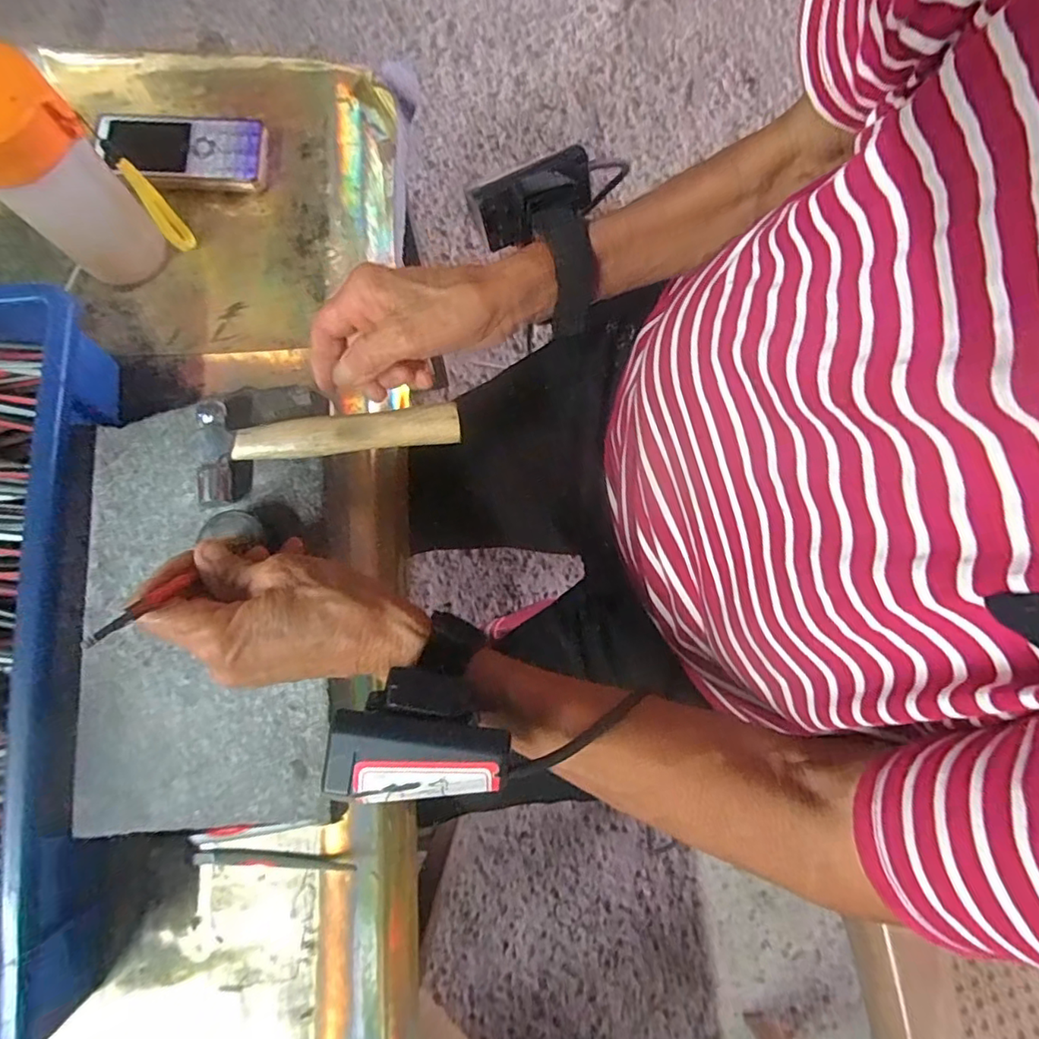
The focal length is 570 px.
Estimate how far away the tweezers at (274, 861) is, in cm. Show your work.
Edges: (192, 855), (354, 863)
Real size across the view ≈ 9.7 cm
Apparent size = √((354 − 192)² + (863 − 855)²) = 162 px
Depth = focal length × real size / apparent size = 570 × 9.7 / 162 = 34.1 cm
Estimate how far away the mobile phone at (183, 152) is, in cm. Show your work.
Edges: (99, 144), (269, 149)
Real size across the view ≈ 13.0 cm
Apparent size = √((269 − 99)² + (149 − 144)²) = 170 px
Depth = focal length × real size / apparent size = 570 × 13.0 / 170 = 43.6 cm
